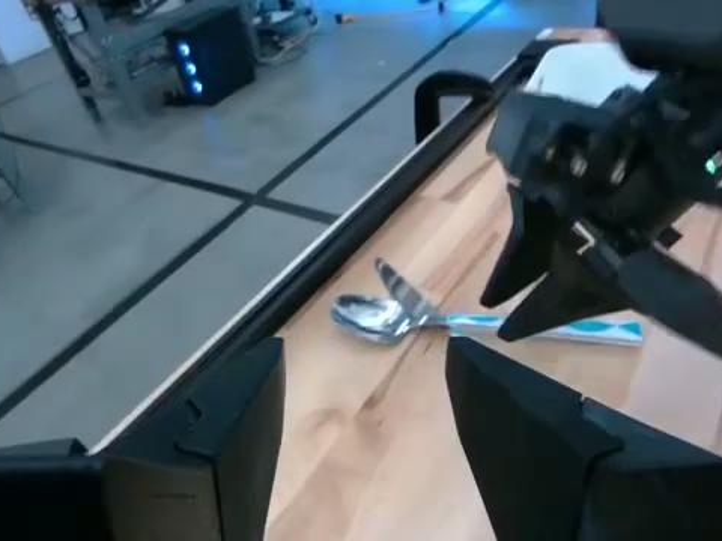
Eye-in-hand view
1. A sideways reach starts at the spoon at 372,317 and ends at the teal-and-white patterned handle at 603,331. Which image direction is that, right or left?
right
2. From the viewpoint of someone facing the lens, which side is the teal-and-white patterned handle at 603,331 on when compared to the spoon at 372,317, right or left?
left
